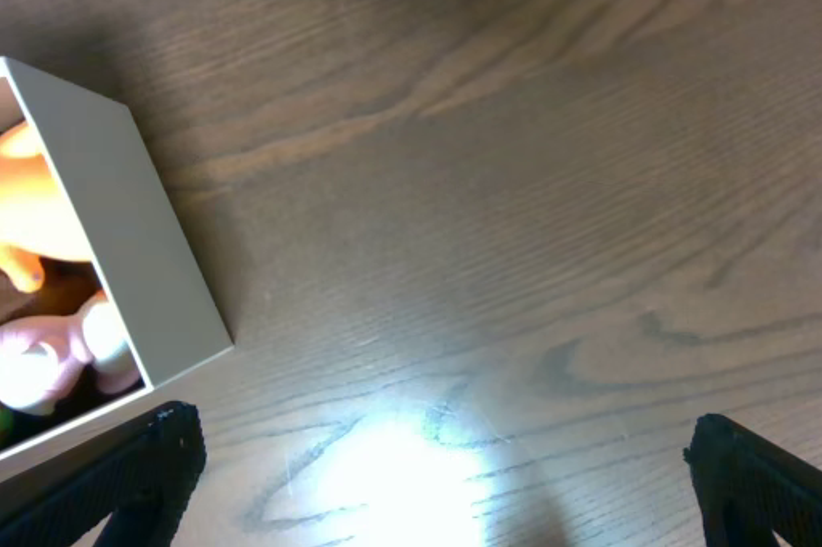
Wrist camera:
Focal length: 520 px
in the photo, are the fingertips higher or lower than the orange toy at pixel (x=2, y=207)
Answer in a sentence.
The fingertips are lower in the photo.
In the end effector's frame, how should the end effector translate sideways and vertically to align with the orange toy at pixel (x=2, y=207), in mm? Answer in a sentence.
Move 251 millimetres left and 24 millimetres down.
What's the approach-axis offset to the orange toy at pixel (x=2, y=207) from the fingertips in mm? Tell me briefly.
Still 205 millimetres.
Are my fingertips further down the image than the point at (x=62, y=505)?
No.
